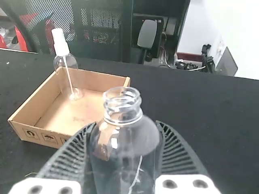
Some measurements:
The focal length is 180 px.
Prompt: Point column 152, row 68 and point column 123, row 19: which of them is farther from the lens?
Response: Point column 123, row 19 is further.

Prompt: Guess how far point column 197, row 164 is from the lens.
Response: Close to 3.4 in.

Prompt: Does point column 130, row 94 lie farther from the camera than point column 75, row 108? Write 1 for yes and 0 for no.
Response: 0

